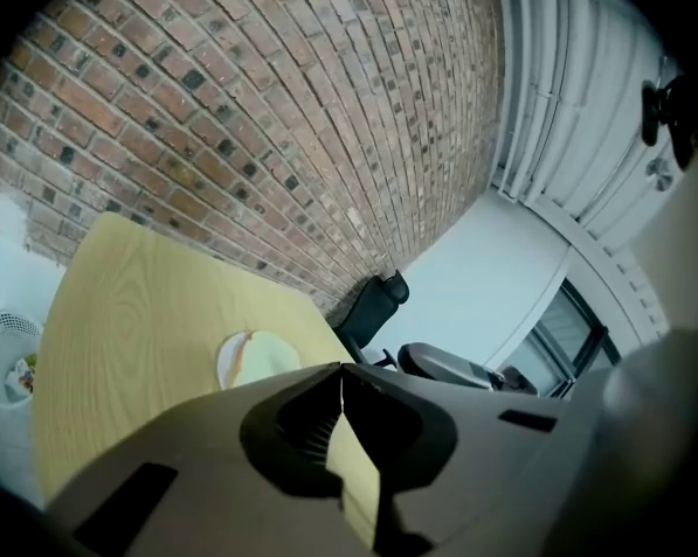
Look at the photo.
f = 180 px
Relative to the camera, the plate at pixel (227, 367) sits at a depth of 0.183 meters.
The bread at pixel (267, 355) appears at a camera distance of 0.258 meters.
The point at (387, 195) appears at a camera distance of 0.796 meters.
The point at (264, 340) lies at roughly 0.280 meters from the camera.
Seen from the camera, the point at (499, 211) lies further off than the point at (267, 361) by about 1.235 meters.
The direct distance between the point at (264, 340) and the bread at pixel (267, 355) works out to 0.031 meters.
